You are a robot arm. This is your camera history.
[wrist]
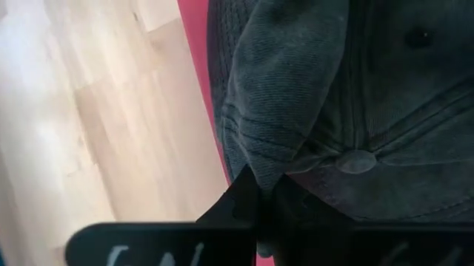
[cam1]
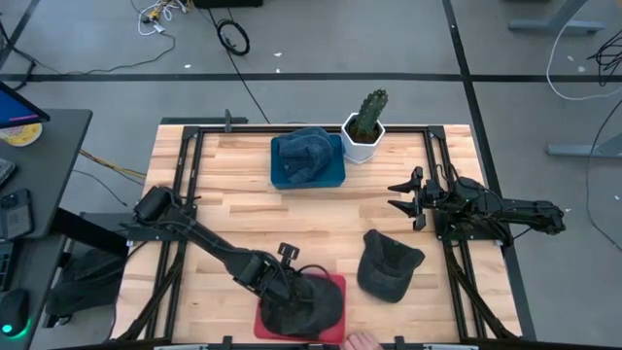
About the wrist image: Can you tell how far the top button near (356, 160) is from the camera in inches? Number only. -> 5.3
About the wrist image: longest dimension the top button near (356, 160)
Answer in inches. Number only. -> 0.9
